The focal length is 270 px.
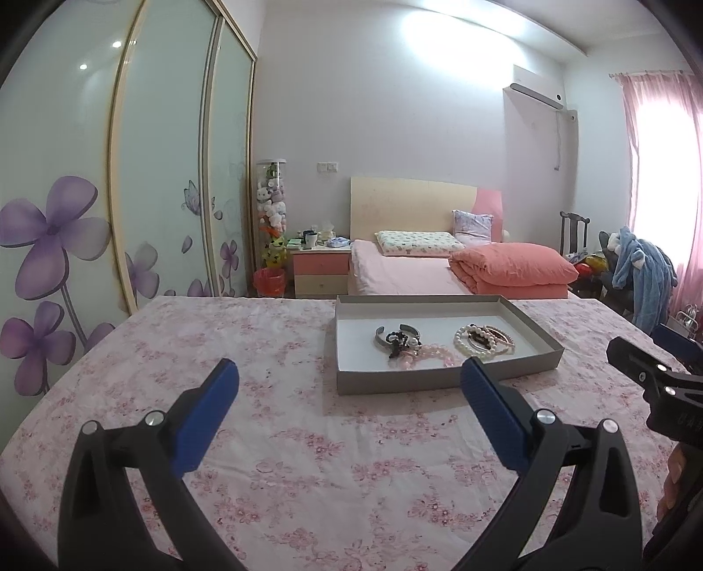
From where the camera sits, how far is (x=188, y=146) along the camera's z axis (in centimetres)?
112.1

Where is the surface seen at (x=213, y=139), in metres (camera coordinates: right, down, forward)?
(-0.865, -0.926, 1.365)

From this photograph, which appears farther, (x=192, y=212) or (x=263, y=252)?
(x=263, y=252)

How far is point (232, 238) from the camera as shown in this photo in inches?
73.02

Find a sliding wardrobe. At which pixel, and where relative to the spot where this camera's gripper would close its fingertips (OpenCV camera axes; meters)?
(131,176), offset (-0.845, -0.459, 0.587)

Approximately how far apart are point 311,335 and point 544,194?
315.3cm

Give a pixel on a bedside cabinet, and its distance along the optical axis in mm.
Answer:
(321,270), 2119 mm

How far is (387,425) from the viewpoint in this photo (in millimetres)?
246

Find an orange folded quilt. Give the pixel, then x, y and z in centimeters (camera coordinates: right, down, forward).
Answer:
(514, 265), at (85.8, -10.7, 122.2)

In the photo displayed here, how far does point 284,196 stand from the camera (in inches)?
83.01

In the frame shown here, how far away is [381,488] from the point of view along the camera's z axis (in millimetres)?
177

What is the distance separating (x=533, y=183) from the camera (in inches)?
89.92

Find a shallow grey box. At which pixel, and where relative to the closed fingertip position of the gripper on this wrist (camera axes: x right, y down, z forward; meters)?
(421,381), offset (0.080, 0.072, 0.153)

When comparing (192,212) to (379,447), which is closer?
(379,447)

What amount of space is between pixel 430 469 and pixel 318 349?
8.94 inches

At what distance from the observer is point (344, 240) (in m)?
2.231

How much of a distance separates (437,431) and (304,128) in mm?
2419

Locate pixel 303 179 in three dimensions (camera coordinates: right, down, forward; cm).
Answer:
(-41.1, -92.9, 220.5)

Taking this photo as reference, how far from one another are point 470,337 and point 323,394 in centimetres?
24.7

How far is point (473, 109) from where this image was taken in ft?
6.625

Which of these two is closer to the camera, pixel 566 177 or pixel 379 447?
pixel 379 447
